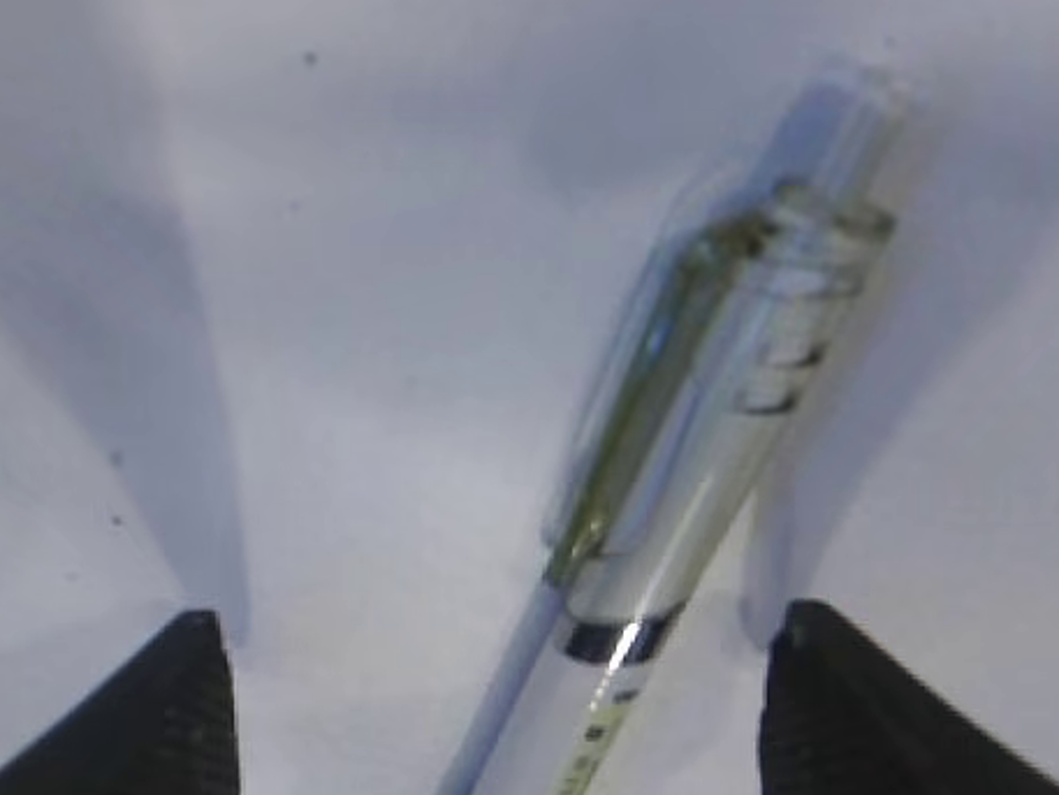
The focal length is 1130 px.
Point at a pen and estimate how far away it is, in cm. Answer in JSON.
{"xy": [742, 300], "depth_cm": 10.1}
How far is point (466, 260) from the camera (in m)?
0.107
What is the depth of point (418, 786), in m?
0.140
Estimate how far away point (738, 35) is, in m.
0.097
